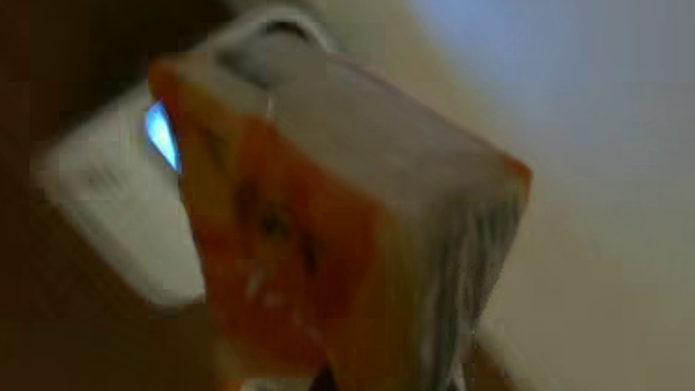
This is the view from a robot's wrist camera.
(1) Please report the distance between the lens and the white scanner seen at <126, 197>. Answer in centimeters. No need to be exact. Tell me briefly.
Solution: The distance from the camera to the white scanner seen at <126, 197> is 26 centimeters.
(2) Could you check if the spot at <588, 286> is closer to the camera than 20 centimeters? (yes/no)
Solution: no
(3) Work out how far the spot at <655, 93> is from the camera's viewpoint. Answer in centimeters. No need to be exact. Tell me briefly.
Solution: The spot at <655, 93> lies at roughly 24 centimeters from the camera.
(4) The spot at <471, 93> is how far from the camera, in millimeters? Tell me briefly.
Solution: The spot at <471, 93> has a depth from the camera of 297 millimeters.
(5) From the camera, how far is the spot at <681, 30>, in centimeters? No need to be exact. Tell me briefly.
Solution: From the viewpoint of this photo, the spot at <681, 30> is 22 centimeters away.
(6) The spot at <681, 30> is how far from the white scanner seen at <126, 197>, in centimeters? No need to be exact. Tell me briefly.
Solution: From the white scanner seen at <126, 197> to the spot at <681, 30> it is 23 centimeters.
